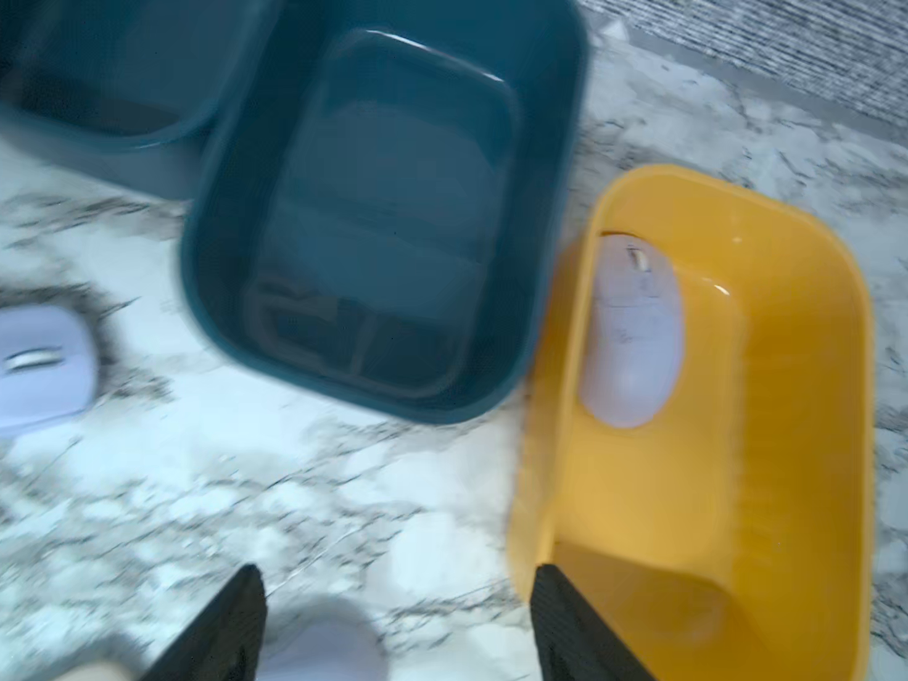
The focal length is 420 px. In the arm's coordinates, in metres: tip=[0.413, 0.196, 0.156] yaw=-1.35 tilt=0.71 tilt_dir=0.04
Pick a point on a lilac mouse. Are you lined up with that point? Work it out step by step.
Lilac mouse: at (319, 666)
Going straight down, the gripper lands at: (368, 520)
Gap right in the picture ≈ -0.023 m
Gap up in the picture ≈ -0.067 m
Picture right, in the arm's axes = (cos(yaw), sin(yaw)) = (cos(-1.35), sin(-1.35)) = (0.219, -0.976)
Picture up, in the arm's axes = (-sin(yaw), cos(yaw)) = (0.976, 0.219)
Move = gap right × picture right + gap up × picture up = -0.023 × (0.219, -0.976) + (-0.067) × (0.976, 0.219) = (-0.070, 0.008) m
Goal = tip + move = (0.413, 0.196) + (-0.070, 0.008) = (0.343, 0.204) m
Length of the move = √((-0.070)² + 0.008²) = 0.070 m
Lined up (within 0.02 m)? 0.070 ≥ 0.02, so no
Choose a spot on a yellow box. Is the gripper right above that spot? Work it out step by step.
Yellow box: at (785, 449)
Going straight down, the gripper lands at: (368, 520)
Gap right in the picture ≈ 0.236 m
Gap up in the picture ≈ 0.037 m
Picture right, in the arm's axes = (cos(yaw), sin(yaw)) = (cos(-1.35), sin(-1.35)) = (0.219, -0.976)
Picture up, in the arm's axes = (-sin(yaw), cos(yaw)) = (0.976, 0.219)
Move = gap right × picture right + gap up × picture up = 0.236 × (0.219, -0.976) + 0.037 × (0.976, 0.219) = (0.088, -0.222) m
Goal = tip + move = (0.413, 0.196) + (0.088, -0.222) = (0.501, -0.026) m
Length of the move = √(0.088² + (-0.222)²) = 0.239 m
Lined up (within 0.02 m)? 0.239 ≥ 0.02, so no
